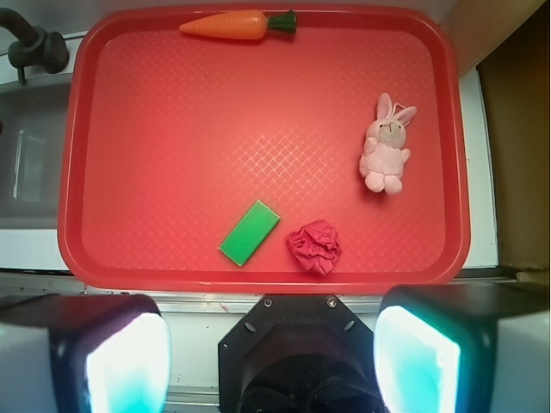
Quick sanity check: the surface at (58, 12) more than 10 centimetres out from the camera? Return JSON. -> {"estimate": true}
What is the depth value of the surface at (233, 74) in centimeters? Return JSON. -> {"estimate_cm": 30.3}
What depth would a depth sensor at the camera report for the surface at (67, 24) in centimeters? Return JSON. -> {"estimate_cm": 30.9}
camera to the surface at (470, 237) distance pls
Give it in centimeters. Return JSON. -> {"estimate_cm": 27.2}
How far do you reckon the surface at (120, 255) is from the surface at (199, 225) in centimeters? Return JSON. -> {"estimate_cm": 8.8}
How far is the surface at (67, 24) located from the surface at (233, 74) in centimeters? Return JSON. -> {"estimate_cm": 21.5}
What's the z-distance of the surface at (199, 225) from the camera in centimeters? Return JSON. -> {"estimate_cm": 29.1}
What is the depth value of the surface at (120, 255) in centimeters? Return JSON. -> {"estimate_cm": 28.9}
